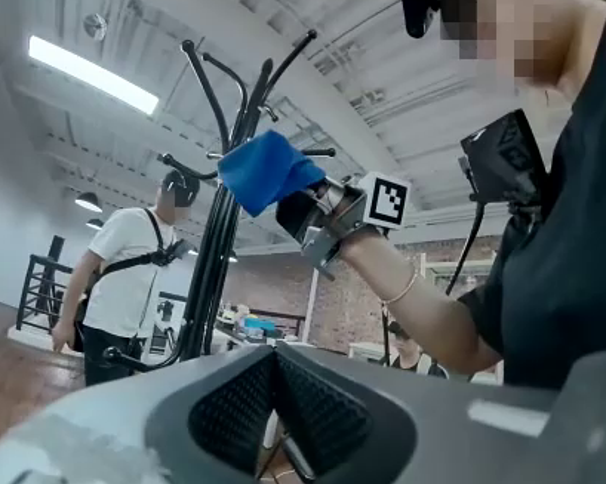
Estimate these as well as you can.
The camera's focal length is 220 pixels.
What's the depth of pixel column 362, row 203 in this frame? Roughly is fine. 11 in
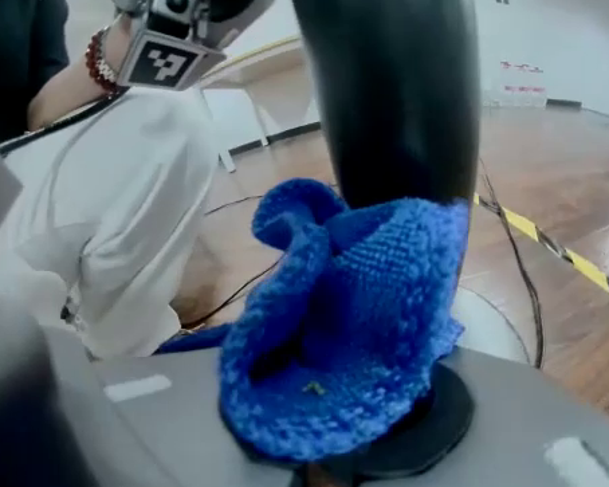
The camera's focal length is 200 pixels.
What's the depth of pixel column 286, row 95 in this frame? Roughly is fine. 80 in
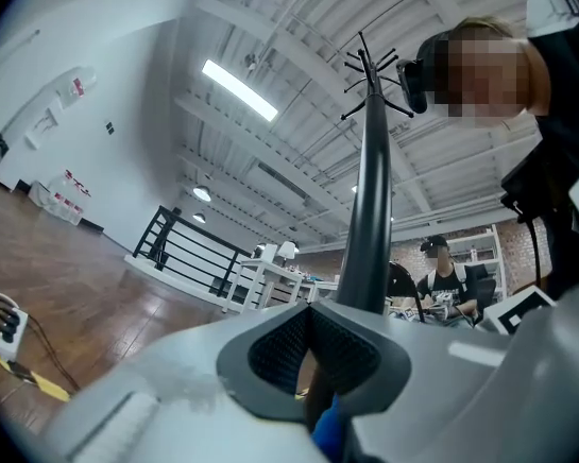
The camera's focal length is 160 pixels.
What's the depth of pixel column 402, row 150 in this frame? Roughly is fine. 81 in
